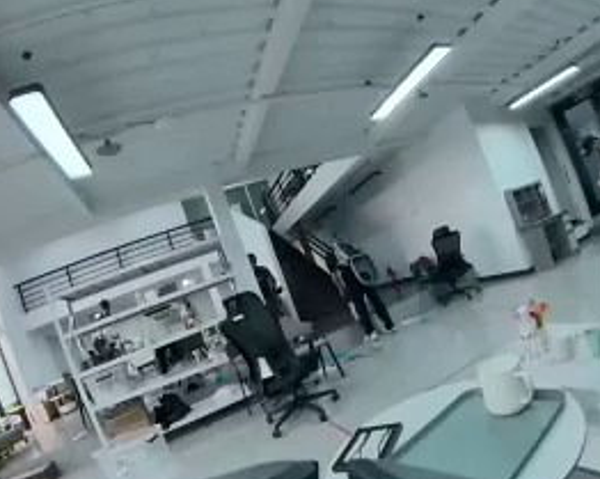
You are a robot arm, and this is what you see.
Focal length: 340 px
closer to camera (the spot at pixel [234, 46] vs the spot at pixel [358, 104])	spot at pixel [234, 46]
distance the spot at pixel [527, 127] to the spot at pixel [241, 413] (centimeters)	588
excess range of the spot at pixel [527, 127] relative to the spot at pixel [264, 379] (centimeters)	241
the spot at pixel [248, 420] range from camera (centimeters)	300
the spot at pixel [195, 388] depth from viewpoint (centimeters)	400
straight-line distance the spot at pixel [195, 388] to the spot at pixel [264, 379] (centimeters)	200
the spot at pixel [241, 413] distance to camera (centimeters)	326
